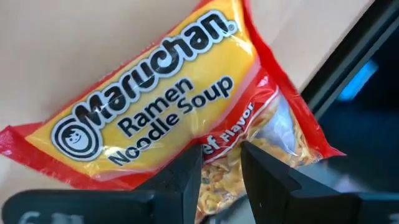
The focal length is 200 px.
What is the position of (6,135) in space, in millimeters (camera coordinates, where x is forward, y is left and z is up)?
(88, 86, -9)

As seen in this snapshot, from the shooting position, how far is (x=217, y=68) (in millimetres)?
92

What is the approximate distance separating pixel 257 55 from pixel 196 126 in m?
0.046

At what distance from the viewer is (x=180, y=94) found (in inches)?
3.65

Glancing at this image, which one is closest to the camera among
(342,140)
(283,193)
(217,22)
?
(283,193)

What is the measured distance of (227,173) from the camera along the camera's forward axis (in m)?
0.111

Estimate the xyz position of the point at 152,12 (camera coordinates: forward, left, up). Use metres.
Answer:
(0.102, 0.025, 0.052)

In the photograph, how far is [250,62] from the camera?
9.5 cm

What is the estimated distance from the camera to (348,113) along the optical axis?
15.0 cm

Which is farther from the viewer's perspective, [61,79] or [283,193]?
[61,79]

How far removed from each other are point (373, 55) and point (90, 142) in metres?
0.179

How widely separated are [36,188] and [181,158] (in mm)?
112

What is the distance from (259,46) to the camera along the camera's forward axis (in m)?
0.106

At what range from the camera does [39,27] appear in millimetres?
96

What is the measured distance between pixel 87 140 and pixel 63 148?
0.011 meters

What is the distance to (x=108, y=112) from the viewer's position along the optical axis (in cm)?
8.8

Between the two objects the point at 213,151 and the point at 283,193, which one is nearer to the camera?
the point at 283,193
